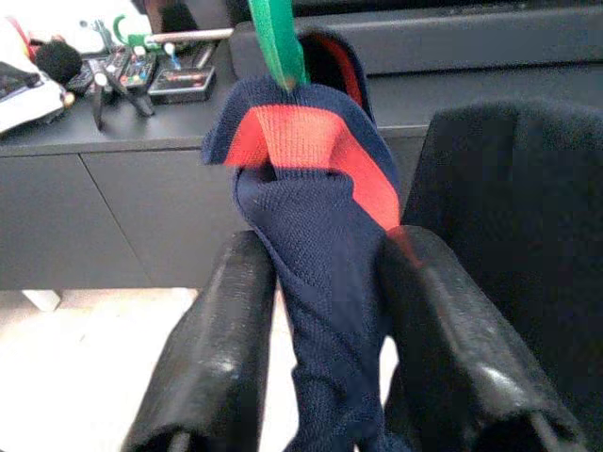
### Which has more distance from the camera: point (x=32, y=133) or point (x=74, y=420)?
point (x=74, y=420)

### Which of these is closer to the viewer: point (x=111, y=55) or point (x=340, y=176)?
point (x=340, y=176)

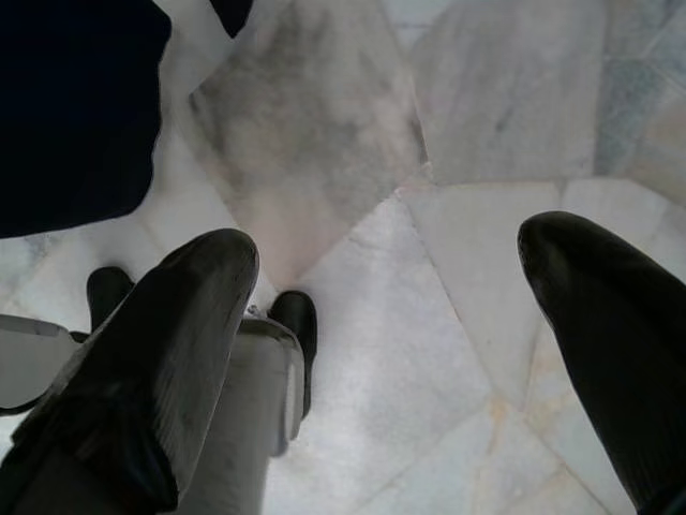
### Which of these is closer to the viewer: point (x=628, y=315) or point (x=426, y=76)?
point (x=628, y=315)

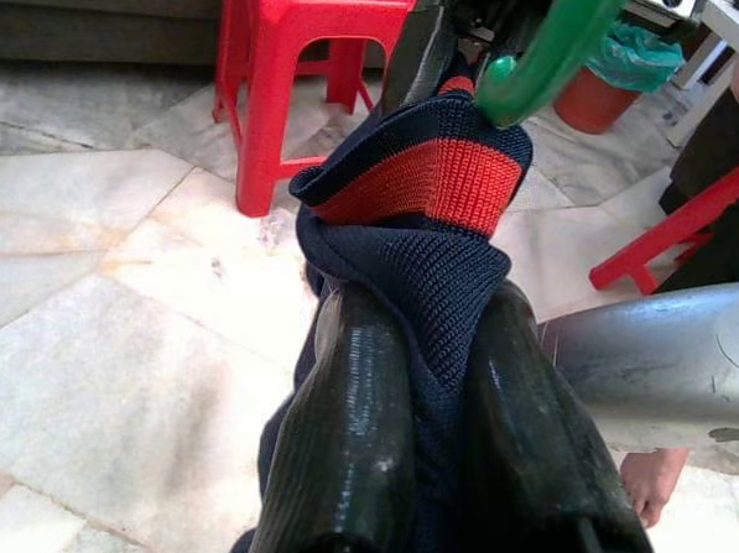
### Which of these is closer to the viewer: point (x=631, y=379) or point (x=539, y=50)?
point (x=539, y=50)

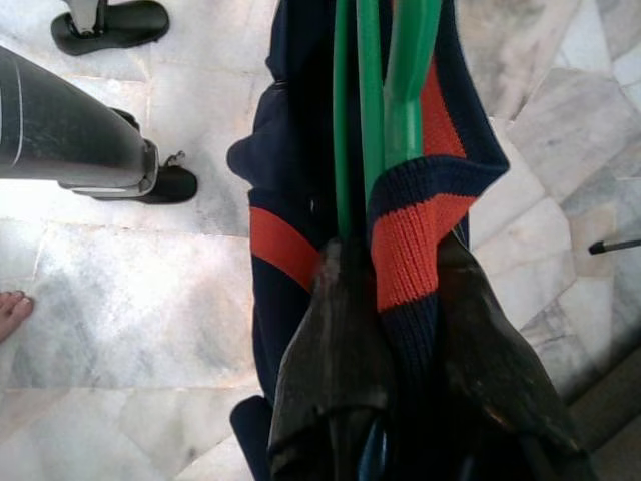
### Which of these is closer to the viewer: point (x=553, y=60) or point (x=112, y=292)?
point (x=112, y=292)

